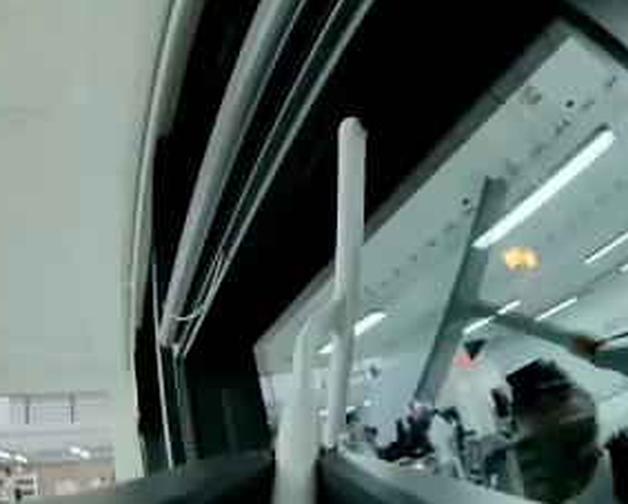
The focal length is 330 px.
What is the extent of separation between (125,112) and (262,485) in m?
1.29

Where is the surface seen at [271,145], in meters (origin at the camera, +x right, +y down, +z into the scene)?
(-0.035, -0.091, 0.282)

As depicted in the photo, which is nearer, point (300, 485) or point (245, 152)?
point (300, 485)

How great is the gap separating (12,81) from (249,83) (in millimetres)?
1351

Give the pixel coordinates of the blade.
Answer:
(345, 265)

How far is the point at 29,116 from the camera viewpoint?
3.497ft

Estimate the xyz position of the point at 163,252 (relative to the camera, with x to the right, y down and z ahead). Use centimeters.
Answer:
(-38.7, -0.5, 81.9)

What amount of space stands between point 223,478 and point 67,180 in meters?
1.77

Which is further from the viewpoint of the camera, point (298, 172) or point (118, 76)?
point (118, 76)

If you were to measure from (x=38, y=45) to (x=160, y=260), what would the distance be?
0.95m

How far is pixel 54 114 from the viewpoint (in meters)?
1.10

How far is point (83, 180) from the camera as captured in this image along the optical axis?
1365mm

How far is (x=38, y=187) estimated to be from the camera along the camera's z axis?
4.393ft

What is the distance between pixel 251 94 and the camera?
266 mm

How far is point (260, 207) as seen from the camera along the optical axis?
327 millimetres

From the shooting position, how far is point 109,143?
114.6cm

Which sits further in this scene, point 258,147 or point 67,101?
point 67,101

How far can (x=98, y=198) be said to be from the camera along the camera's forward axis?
140.1cm
